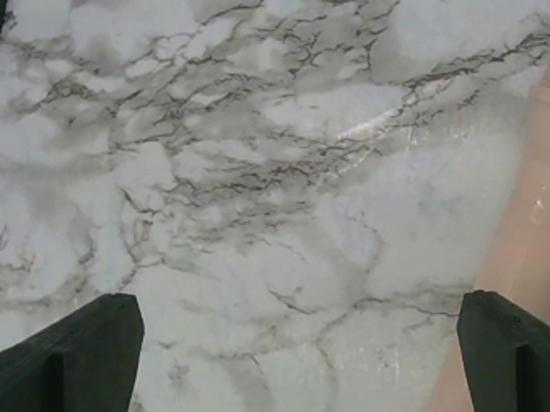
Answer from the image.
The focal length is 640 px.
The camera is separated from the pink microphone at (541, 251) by 23 cm.
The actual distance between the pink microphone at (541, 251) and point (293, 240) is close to 13 cm.
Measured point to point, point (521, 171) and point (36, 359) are 20 cm apart.
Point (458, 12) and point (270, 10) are 10 cm apart.
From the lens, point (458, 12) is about 28 cm away.
